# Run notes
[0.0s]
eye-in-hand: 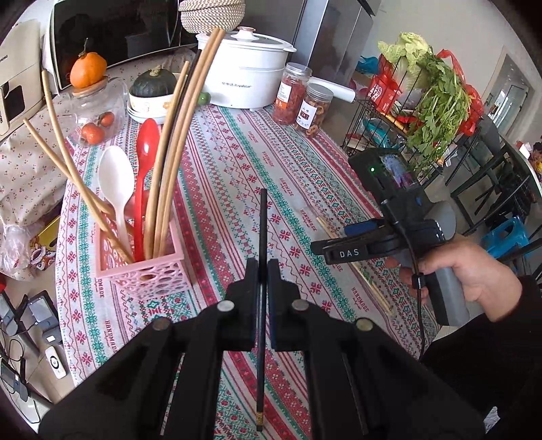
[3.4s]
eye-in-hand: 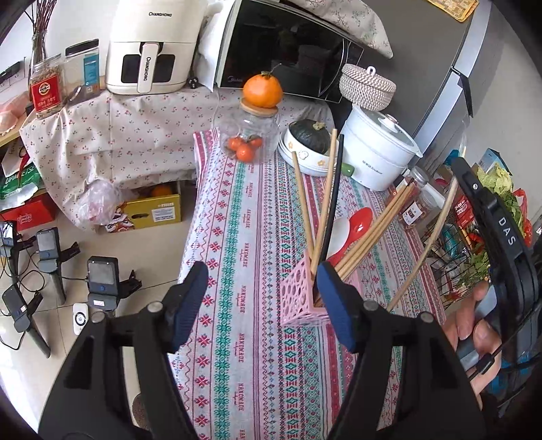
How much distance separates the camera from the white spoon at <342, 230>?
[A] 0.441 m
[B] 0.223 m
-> [B]
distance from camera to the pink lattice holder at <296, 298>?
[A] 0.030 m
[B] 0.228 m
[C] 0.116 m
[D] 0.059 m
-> [B]
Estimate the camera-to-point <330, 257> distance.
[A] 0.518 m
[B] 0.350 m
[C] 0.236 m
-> [C]
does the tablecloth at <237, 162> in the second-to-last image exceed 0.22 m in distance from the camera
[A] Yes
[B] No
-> [A]
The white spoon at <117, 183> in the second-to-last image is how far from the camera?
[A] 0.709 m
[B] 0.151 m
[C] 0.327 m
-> [B]
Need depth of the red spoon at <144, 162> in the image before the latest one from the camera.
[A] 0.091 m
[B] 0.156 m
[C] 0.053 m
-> [B]
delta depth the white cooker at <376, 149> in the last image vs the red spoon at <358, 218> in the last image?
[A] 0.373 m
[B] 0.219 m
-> [B]
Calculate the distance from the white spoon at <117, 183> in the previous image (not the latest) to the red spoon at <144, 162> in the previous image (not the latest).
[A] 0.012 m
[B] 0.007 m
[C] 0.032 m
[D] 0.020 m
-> [C]
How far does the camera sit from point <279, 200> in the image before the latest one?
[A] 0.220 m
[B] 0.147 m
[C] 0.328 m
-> [C]
